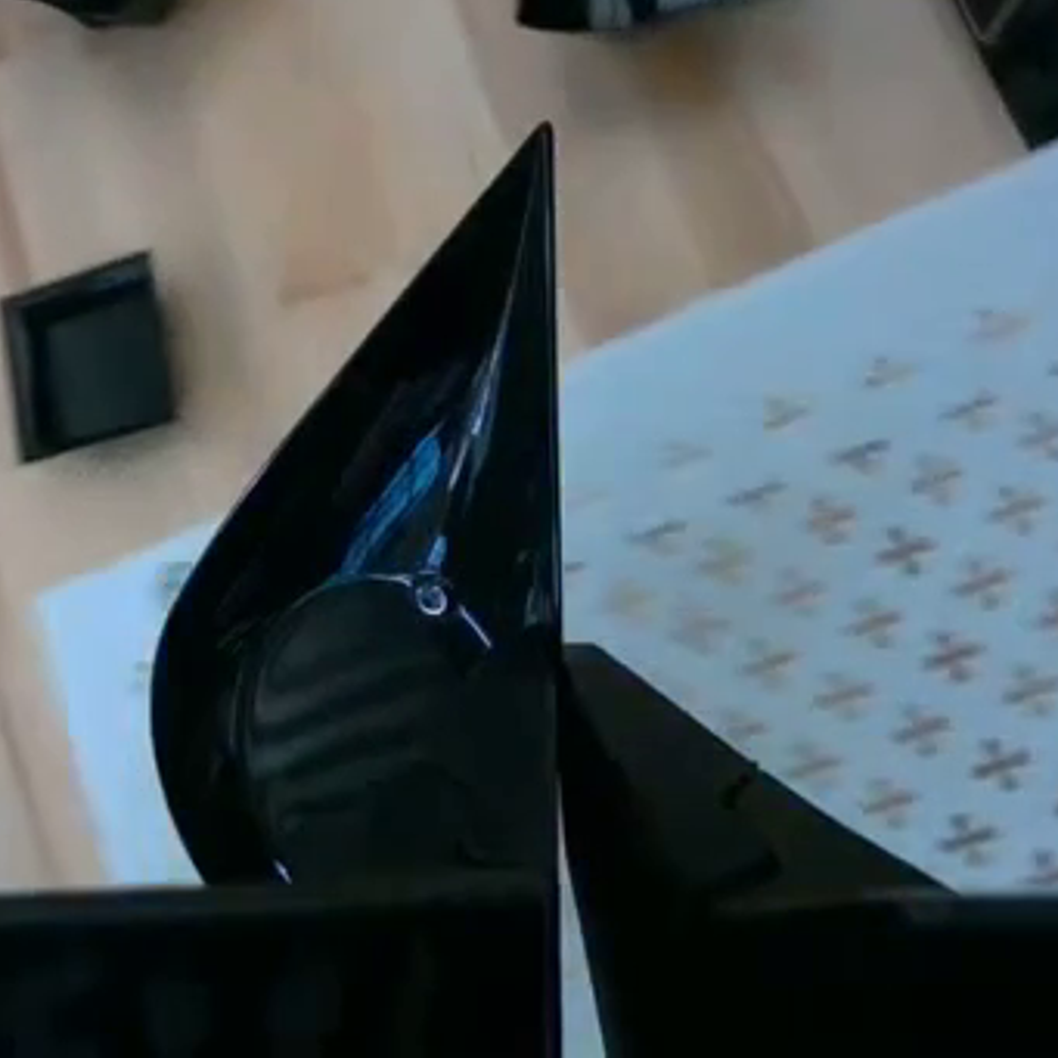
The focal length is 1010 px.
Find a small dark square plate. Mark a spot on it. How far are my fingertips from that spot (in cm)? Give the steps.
Where the fingertips would meet: at (567, 684), depth ≈ 11.0 cm
Small dark square plate: at (82, 324), depth ≈ 35.0 cm
Forward = object depth − fingertip depth = 35.0 − 11.0 = 24.0 cm
Right of the fingertips ≈ -14.7 cm
Down from the fingertips ≈ -8.4 cm
Straight-line distance = √(forward² + right² + down²) = √(24.0² + (-14.7)² + (-8.4)²) = 29.4 cm
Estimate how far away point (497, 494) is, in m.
0.12
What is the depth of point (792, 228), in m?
0.30
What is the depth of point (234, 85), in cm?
35.4
